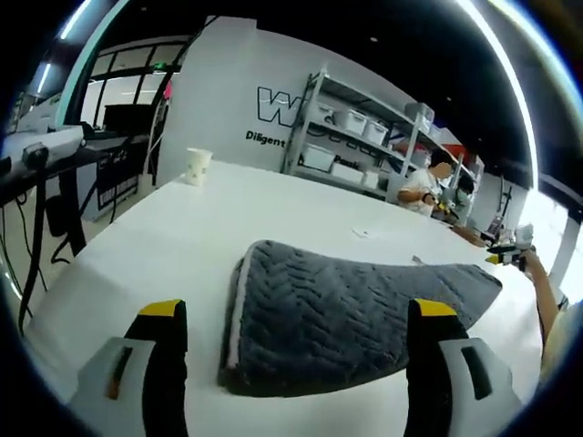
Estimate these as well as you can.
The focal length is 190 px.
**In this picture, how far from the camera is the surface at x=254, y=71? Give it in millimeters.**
Somewhere near 1967 mm.

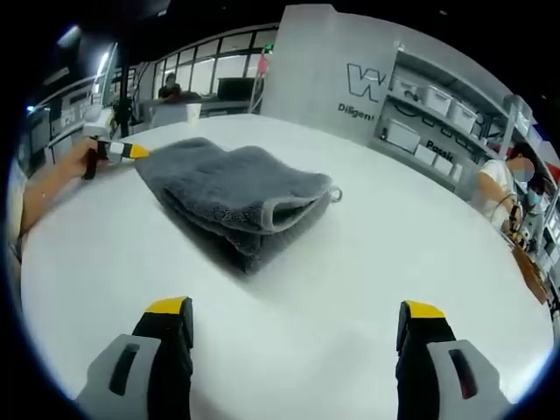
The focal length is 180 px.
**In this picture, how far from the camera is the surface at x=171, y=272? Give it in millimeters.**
Somewhere near 135 mm.

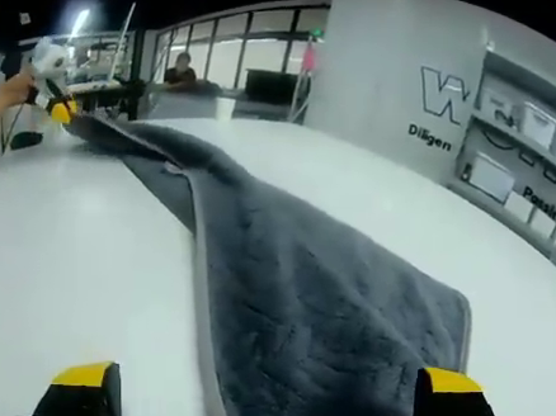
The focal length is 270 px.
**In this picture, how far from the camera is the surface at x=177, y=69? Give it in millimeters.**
Somewhere near 2835 mm.

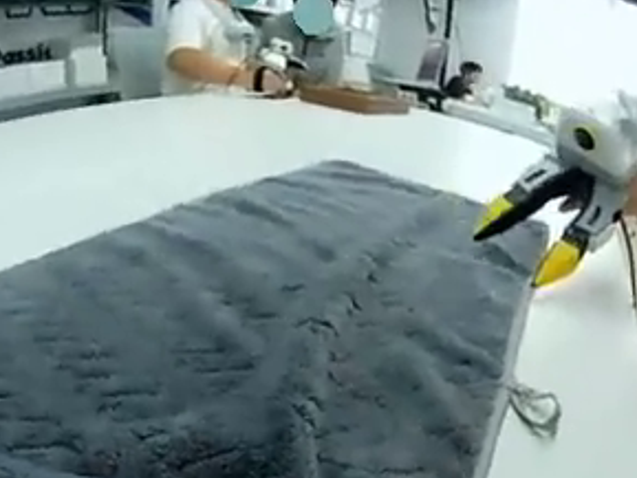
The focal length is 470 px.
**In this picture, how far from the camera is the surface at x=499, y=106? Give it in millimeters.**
Somewhere near 3431 mm.

